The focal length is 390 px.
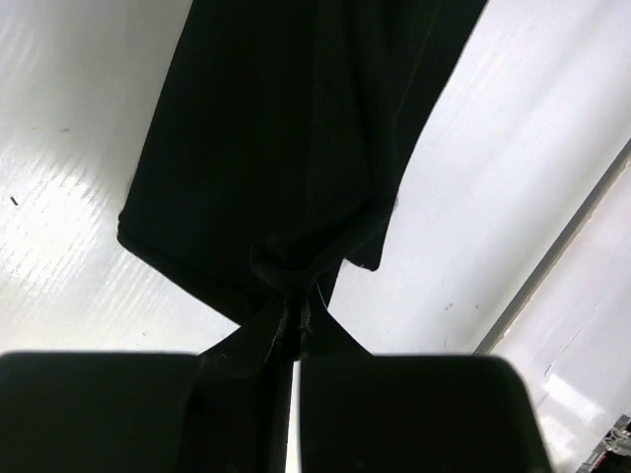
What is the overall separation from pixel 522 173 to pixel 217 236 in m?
0.269

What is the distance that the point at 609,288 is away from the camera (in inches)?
19.03

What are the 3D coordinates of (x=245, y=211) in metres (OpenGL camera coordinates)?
(-0.041, 0.017, -0.230)

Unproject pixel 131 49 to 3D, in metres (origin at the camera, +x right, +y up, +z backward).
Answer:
(-0.089, 0.092, -0.186)

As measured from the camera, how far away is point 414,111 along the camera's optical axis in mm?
265

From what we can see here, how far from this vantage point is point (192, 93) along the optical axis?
20.4 cm

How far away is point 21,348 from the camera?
21.8 centimetres

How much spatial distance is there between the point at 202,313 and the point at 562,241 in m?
0.369

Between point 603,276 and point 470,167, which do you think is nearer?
point 470,167

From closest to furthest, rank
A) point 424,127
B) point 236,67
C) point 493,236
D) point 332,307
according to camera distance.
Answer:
point 236,67
point 424,127
point 332,307
point 493,236

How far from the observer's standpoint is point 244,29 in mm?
201

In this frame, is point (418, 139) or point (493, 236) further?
point (493, 236)

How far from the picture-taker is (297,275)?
0.132 meters

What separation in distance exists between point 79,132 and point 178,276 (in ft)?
0.303

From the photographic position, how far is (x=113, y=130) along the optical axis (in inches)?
7.71

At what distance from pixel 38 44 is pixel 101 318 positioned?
147 millimetres

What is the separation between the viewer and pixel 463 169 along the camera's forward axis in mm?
307

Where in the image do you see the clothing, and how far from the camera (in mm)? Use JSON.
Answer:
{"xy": [286, 168], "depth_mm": 229}
